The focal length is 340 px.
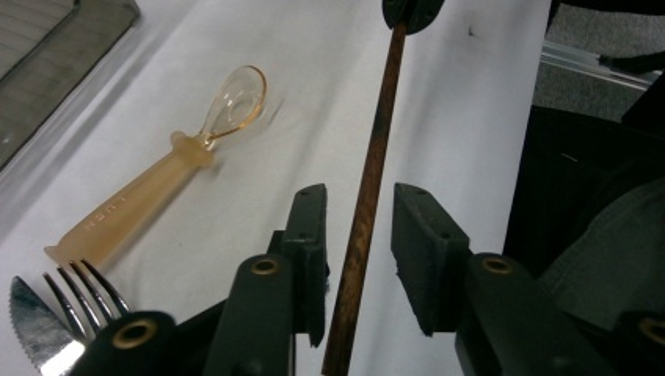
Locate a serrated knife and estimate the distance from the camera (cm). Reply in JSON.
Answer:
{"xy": [32, 332], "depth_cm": 13.8}

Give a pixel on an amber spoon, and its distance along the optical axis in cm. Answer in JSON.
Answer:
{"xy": [168, 166], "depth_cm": 16.5}

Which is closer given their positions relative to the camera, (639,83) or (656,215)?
(656,215)

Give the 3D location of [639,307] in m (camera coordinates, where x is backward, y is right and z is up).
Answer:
(-0.205, 0.186, -0.072)

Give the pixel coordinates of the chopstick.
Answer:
[374,157]

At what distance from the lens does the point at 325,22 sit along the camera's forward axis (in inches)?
8.70

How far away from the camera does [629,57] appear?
103.6 centimetres

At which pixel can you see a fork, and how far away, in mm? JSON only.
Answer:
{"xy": [74, 292], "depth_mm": 147}

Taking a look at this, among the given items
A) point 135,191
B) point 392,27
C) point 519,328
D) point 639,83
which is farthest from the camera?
point 639,83

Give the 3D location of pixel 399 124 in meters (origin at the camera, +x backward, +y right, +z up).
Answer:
(-0.191, 0.037, 0.036)

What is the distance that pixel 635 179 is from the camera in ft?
0.819

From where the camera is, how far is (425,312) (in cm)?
7.6

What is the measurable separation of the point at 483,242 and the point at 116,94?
21.5 centimetres

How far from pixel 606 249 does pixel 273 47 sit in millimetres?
252

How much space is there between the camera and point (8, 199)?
168 mm

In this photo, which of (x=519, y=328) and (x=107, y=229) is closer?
(x=519, y=328)

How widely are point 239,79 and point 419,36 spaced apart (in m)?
0.117

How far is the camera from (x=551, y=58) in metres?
1.029

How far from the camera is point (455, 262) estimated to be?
72 mm

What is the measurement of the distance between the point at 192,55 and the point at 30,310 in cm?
15.4

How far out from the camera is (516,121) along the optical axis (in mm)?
194
